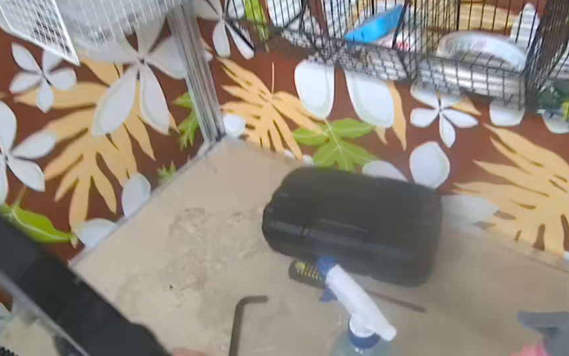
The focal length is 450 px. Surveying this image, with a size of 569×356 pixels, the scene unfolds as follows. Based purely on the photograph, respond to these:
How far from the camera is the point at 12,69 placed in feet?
2.115

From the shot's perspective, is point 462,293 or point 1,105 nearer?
point 462,293

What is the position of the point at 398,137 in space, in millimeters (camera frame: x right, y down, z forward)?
(178, -56, 701)

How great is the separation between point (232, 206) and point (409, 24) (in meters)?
0.405

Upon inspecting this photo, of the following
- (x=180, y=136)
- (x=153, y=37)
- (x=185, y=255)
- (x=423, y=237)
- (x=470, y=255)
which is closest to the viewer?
(x=423, y=237)

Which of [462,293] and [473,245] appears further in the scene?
[473,245]

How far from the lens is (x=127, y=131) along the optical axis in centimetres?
82.8

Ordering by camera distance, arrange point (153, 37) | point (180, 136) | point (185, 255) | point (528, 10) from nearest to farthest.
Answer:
point (528, 10)
point (185, 255)
point (153, 37)
point (180, 136)

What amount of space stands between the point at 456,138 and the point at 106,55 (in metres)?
0.566

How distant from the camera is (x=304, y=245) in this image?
0.631 meters

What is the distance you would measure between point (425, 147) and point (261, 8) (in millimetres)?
325

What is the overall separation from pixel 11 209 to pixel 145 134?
10.27 inches

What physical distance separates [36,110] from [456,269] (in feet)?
2.150

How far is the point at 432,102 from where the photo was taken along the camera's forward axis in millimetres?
633

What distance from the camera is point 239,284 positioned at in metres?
0.657

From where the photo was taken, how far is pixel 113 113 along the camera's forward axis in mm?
793

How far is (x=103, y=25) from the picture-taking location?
0.554m

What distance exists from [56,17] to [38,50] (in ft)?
0.594

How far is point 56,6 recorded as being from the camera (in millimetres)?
501

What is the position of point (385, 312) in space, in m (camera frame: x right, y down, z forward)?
(0.135, 0.169, 0.586)

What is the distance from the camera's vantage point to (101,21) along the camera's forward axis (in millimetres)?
551

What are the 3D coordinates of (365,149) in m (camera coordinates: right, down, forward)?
(0.137, -0.042, 0.760)
